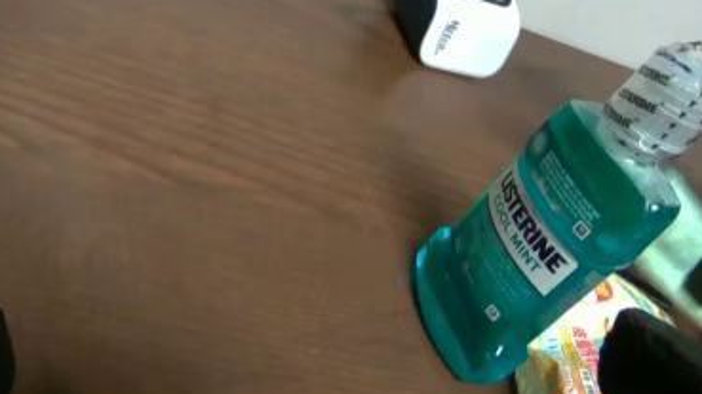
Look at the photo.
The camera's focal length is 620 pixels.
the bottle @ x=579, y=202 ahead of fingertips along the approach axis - 0.134 metres
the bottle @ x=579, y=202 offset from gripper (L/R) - 0.109 metres right
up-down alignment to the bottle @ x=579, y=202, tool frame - 0.061 metres down
